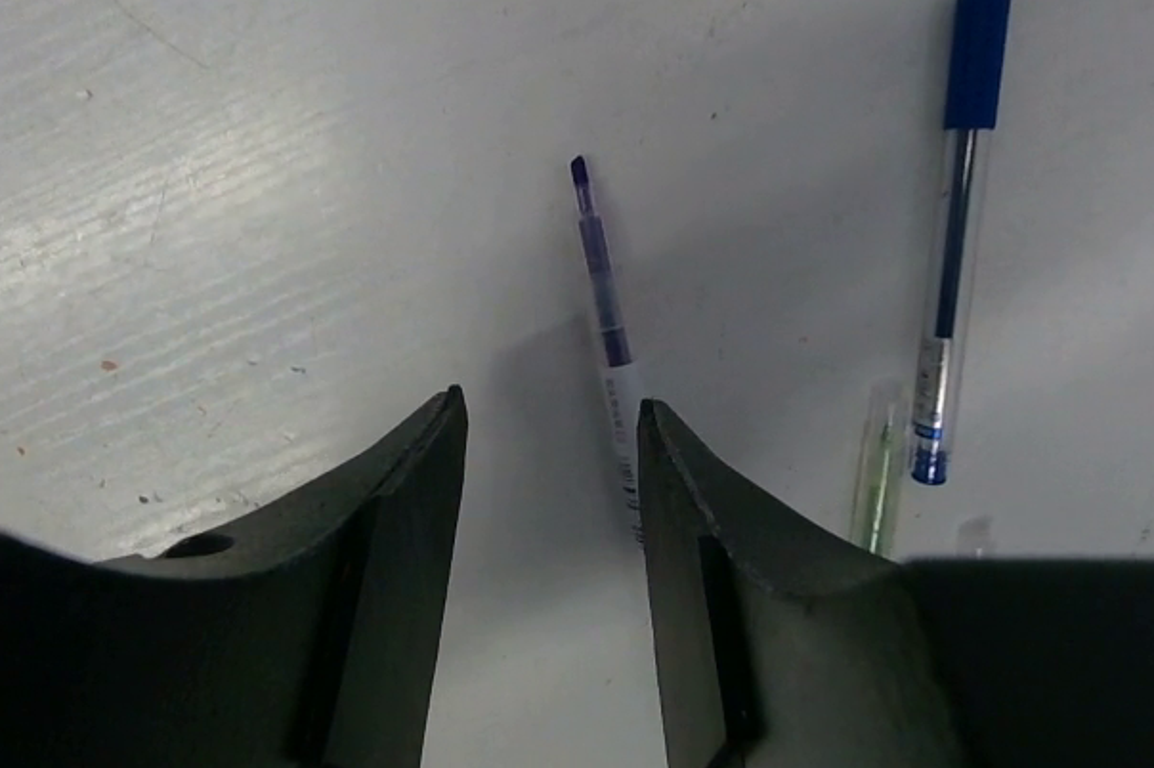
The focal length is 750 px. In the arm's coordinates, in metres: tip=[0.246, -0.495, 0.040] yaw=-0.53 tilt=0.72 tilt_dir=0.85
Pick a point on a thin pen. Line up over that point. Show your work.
Thin pen: pixel (600, 272)
Where the gripper would land: (540, 383)
Error right in the image ≈ 0.013 m
Error up in the image ≈ 0.025 m
Image right, in the arm's axes = (cos(yaw), sin(yaw)) = (cos(-0.53), sin(-0.53)) = (0.863, -0.506)
Image up, in the arm's axes = (-sin(yaw), cos(yaw)) = (0.506, 0.863)
Move = error right · image right + error up · image up = 0.013 · (0.863, -0.506) + 0.025 · (0.506, 0.863) = (0.024, 0.015) m
Target = tip + move = (0.246, -0.495) + (0.024, 0.015) = (0.270, -0.480) m
Length of the move = √(0.024² + 0.015²) = 0.028 m
Lined up already (within 0.02 m)? 0.028 ≥ 0.02, so no
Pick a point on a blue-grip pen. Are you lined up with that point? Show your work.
Blue-grip pen: pixel (958, 205)
Where the gripper would land: (540, 383)
Error right in the image ≈ 0.095 m
Error up in the image ≈ 0.042 m
Image right, in the arm's axes = (cos(yaw), sin(yaw)) = (cos(-0.53), sin(-0.53)) = (0.863, -0.506)
Image up, in the arm's axes = (-sin(yaw), cos(yaw)) = (0.506, 0.863)
Move = error right · image right + error up · image up = 0.095 · (0.863, -0.506) + 0.042 · (0.506, 0.863) = (0.103, -0.012) m
Target = tip + move = (0.246, -0.495) + (0.103, -0.012) = (0.349, -0.507) m
Length of the move = √(0.103² + (-0.012)²) = 0.104 m
Lined up (within 0.02 m)? 0.104 ≥ 0.02, so no
